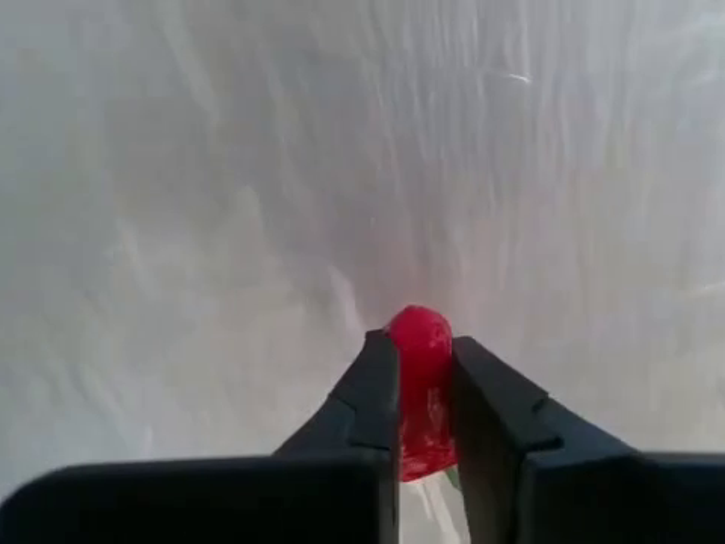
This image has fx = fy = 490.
* **shallower of the point at column 719, row 307 and the point at column 376, row 191:** The point at column 376, row 191
* **far object the point at column 470, row 346 vs the point at column 417, row 271:** The point at column 417, row 271
* **d(the point at column 417, row 271, the point at column 532, row 29):** 7 centimeters
* **farther of the point at column 242, row 422 and the point at column 532, row 29:** The point at column 242, row 422
* **the point at column 3, row 173 observed depth:** 12 centimeters
* **direct distance the point at column 470, row 346–the point at column 376, row 191:** 5 centimeters
